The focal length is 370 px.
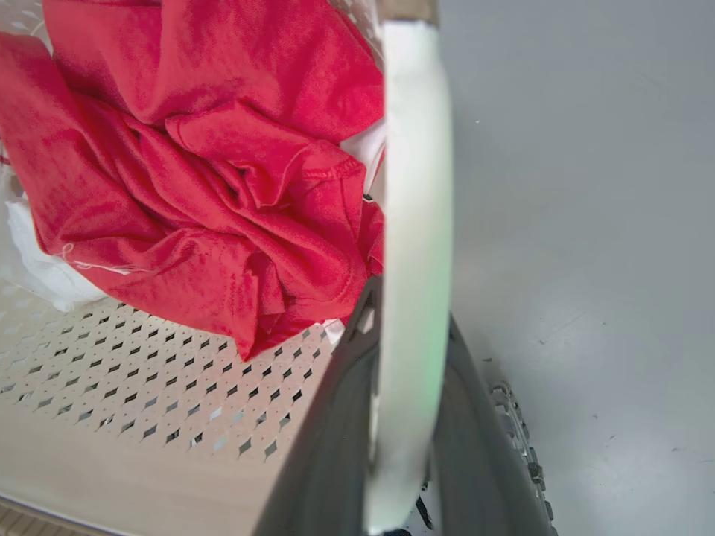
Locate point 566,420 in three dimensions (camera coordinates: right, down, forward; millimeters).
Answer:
(262, 193, 437)

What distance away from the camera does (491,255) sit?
1.393 ft

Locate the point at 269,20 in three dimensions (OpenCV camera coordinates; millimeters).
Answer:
(-39, -109, 162)

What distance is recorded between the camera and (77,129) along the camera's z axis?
0.580 feet

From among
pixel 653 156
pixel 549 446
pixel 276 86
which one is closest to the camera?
pixel 276 86

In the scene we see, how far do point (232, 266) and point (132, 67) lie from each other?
10.1 centimetres

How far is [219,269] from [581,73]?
387mm

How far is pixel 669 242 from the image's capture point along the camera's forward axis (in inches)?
14.57

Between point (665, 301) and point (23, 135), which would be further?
point (665, 301)

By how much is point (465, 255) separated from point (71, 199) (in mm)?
362

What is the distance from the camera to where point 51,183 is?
0.603 ft

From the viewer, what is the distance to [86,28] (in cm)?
17.3

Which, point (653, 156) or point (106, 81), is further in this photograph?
point (653, 156)

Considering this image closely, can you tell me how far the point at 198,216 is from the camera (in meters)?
0.190

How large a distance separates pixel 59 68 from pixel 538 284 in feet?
1.471

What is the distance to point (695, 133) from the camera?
33.3 centimetres

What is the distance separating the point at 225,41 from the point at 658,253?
1.501 feet

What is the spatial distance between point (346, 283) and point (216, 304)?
7.2 cm

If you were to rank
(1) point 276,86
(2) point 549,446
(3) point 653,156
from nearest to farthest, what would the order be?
(1) point 276,86 → (3) point 653,156 → (2) point 549,446

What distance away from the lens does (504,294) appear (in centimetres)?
43.5

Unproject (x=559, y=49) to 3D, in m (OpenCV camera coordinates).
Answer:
(0.203, -0.221, 0.344)

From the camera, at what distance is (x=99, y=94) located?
18.9 centimetres

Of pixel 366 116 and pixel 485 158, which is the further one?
pixel 485 158
